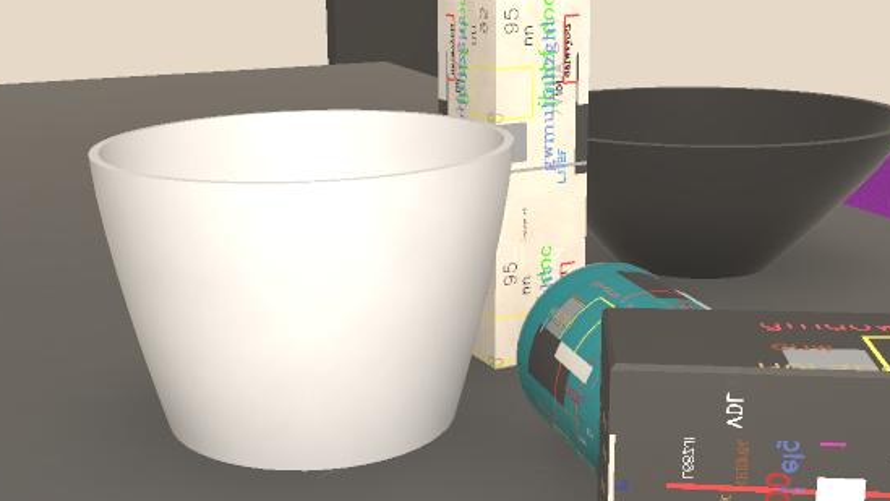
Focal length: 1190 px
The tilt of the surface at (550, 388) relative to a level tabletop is 89 deg.
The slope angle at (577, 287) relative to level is 28 deg.
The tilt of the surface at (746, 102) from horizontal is 60 deg.
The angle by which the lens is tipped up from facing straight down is 75 deg.
